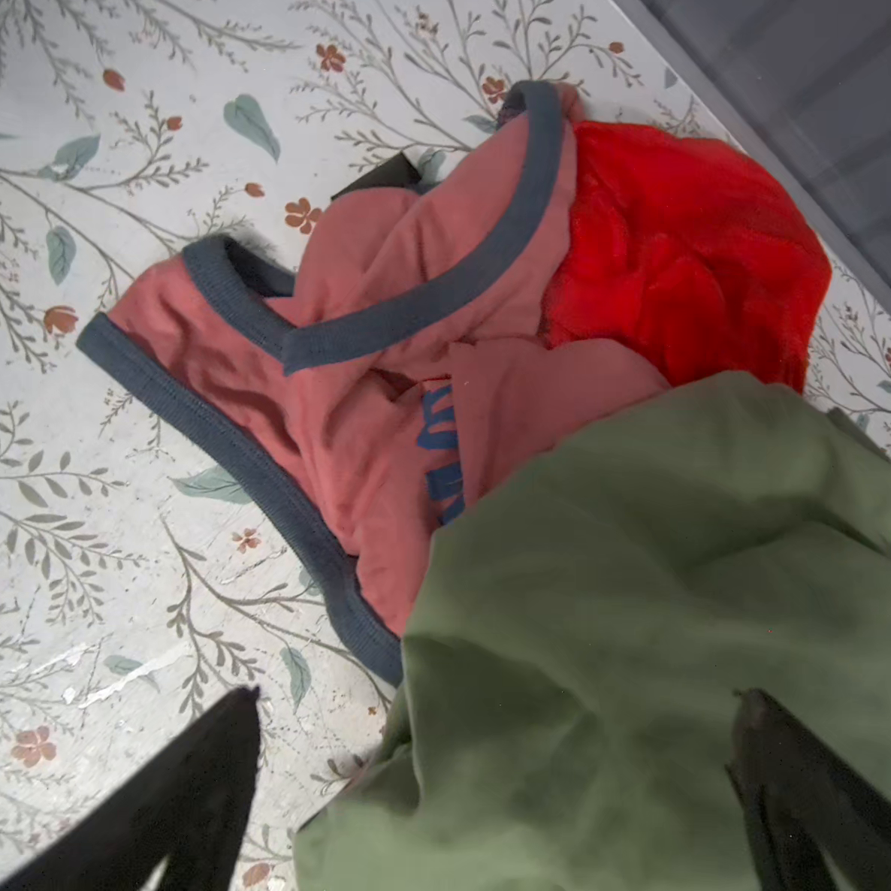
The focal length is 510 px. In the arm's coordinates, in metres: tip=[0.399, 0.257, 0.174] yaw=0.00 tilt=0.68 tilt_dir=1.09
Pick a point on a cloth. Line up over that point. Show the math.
Cloth: at (351, 426)
Where the gripper would land: (414, 624)
Error right in the image ≈ -0.017 m
Error up in the image ≈ 0.065 m
Image right, in the arm's axes = (cos(yaw), sin(yaw)) = (cos(0.00), sin(0.00)) = (1.000, 0.000)
Image up, in the arm's axes = (-sin(yaw), cos(yaw)) = (0.000, 1.000)
Move = error right × image right + error up × image up = -0.017 × (1.000, 0.000) + 0.065 × (0.000, 1.000) = (-0.017, 0.065) m
Goal = tip + move = (0.399, 0.257) + (-0.017, 0.065) = (0.382, 0.322) m
Length of the move = √((-0.017)² + 0.065²) = 0.067 m
Lined up already (within 0.02 m)? 0.067 ≥ 0.02, so no
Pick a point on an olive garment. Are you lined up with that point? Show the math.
Olive garment: at (663, 574)
Where the gripper would land: (414, 624)
Error right in the image ≈ 0.073 m
Error up in the image ≈ 0.014 m
Image right, in the arm's axes = (cos(yaw), sin(yaw)) = (cos(0.00), sin(0.00)) = (1.000, 0.000)
Image up, in the arm's axes = (-sin(yaw), cos(yaw)) = (0.000, 1.000)
Move = error right × image right + error up × image up = 0.073 × (1.000, 0.000) + 0.014 × (0.000, 1.000) = (0.073, 0.014) m
Goal = tip + move = (0.399, 0.257) + (0.073, 0.014) = (0.472, 0.271) m
Length of the move = √(0.073² + 0.014²) = 0.074 m
Lined up (within 0.02 m)? 0.074 ≥ 0.02, so no
